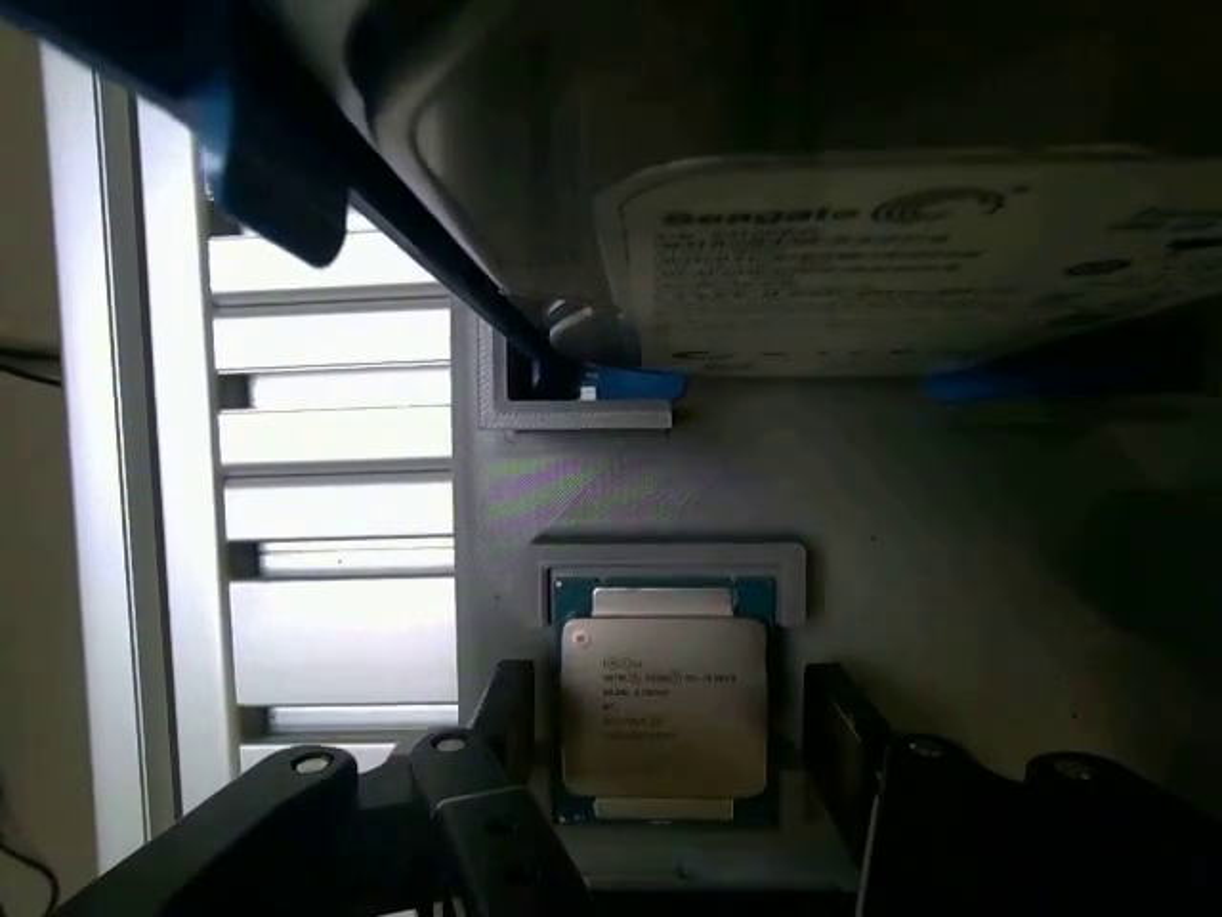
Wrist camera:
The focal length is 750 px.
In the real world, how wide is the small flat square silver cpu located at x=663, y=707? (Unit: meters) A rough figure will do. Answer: 0.04 meters
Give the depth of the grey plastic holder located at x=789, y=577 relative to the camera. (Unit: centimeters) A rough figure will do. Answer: 15 centimeters
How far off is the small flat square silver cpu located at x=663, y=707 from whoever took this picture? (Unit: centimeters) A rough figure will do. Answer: 15 centimeters
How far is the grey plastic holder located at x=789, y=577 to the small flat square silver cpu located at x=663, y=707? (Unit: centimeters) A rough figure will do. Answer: 4 centimeters
